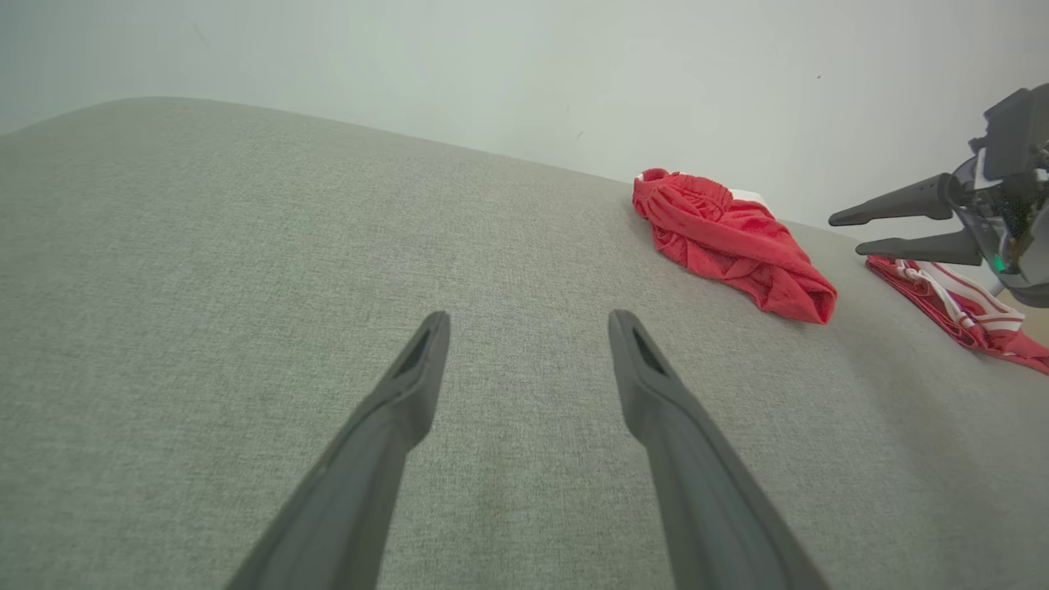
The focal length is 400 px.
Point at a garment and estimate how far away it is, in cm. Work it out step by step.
Position in the image: (729, 246)
Edges: (633, 187), (837, 297)
Size in the image = √((837 − 633)² + (297 − 187)²) = 232 px
Real size ≈ 17.9 cm
Distance = focal length × real size / size in the image = 400 × 17.9 / 232 = 30.9 cm
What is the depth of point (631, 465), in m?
0.180
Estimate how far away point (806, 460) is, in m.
0.207
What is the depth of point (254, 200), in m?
0.244
